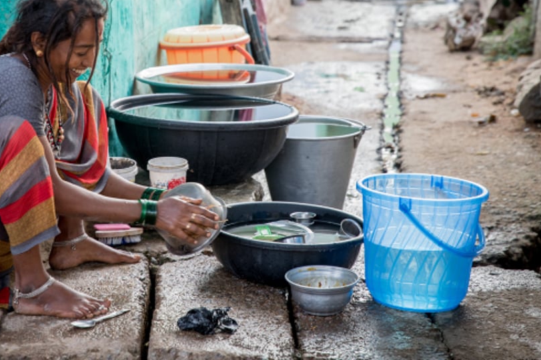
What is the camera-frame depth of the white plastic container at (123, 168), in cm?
385.0
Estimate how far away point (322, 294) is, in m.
3.021
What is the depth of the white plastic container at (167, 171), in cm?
370.1
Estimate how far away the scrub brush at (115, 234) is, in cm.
358.0
